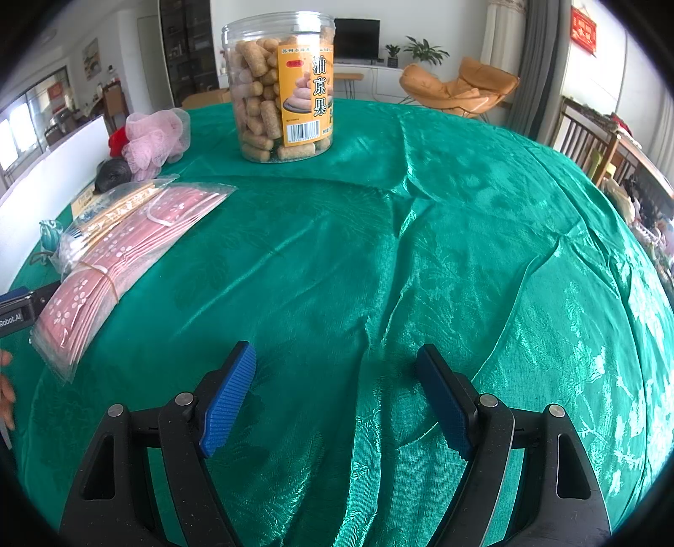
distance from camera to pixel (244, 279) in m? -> 0.148
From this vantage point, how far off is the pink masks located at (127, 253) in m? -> 0.135
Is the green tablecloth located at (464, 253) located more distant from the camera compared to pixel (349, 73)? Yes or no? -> no
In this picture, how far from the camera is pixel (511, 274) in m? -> 0.151
